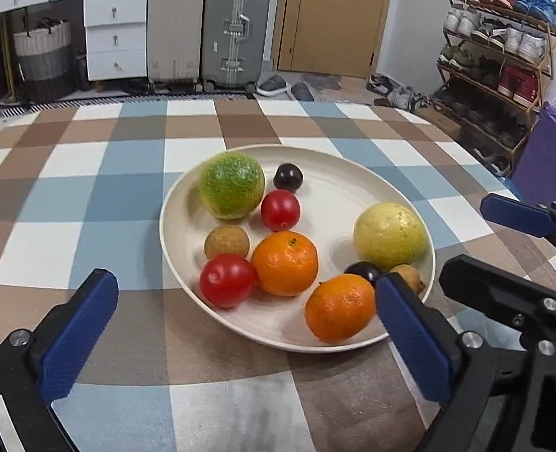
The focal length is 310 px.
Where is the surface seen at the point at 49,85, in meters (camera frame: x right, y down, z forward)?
(-1.392, -0.816, 1.359)

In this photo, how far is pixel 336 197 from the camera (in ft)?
1.01

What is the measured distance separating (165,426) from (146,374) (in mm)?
35

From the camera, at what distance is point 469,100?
1545 millimetres

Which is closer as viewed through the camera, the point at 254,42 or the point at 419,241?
the point at 419,241

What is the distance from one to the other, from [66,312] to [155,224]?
0.18m

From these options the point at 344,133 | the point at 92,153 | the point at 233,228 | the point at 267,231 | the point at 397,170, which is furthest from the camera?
the point at 344,133

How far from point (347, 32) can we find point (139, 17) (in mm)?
1620

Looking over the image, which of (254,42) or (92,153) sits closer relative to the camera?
(92,153)

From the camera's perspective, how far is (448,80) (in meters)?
1.64

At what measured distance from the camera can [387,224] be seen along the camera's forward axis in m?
0.22

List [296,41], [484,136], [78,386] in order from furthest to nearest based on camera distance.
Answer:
[296,41] → [484,136] → [78,386]

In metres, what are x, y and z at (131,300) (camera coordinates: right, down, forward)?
(-0.101, 0.055, 0.195)

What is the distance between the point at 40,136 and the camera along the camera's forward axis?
314 mm

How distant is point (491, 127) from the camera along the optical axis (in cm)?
134.8

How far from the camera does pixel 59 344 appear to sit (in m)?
0.06

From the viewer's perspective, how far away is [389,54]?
228.2cm

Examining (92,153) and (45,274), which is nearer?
(45,274)

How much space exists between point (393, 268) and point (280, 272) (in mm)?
89

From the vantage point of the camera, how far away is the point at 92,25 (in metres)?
1.23

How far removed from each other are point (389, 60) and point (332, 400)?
278.3 cm

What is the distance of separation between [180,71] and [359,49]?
152.9cm

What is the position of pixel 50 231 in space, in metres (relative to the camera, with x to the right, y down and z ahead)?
(-0.196, 0.011, 0.217)
